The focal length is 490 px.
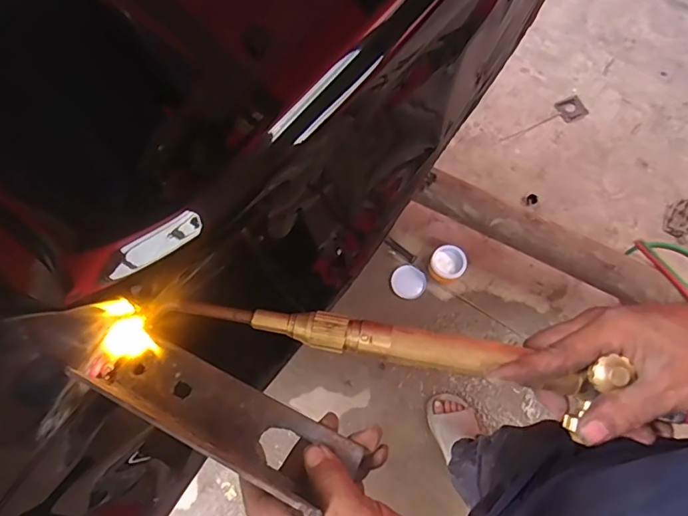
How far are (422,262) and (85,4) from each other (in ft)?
3.627

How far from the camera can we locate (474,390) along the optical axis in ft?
4.610

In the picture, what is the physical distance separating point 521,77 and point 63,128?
1.631 meters

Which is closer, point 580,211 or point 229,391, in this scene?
point 229,391

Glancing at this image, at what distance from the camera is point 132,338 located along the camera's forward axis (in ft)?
1.197

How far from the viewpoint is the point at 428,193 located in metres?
1.388

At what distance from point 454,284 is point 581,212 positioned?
508 millimetres

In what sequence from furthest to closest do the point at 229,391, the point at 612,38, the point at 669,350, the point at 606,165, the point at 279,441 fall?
the point at 612,38, the point at 606,165, the point at 279,441, the point at 229,391, the point at 669,350

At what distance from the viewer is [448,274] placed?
1.468 m

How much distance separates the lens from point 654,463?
1.163 feet

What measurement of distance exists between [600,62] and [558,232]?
89.3 centimetres

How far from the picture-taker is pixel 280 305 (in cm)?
50.0

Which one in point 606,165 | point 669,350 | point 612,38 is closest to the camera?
point 669,350

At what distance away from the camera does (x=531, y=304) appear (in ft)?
4.922

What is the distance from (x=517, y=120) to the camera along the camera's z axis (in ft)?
5.720

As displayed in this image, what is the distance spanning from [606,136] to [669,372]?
167.2 centimetres

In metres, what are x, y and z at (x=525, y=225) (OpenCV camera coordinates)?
(0.496, -0.088, 1.331)

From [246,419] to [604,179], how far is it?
1659 mm

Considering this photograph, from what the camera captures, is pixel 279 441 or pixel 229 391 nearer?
pixel 229 391

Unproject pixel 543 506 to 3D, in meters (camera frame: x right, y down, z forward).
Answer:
(0.169, 0.211, 0.414)

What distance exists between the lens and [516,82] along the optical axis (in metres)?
1.788

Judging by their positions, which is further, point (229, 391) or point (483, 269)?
point (483, 269)

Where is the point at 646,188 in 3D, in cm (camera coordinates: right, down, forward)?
(102.7, -23.6, 165.6)
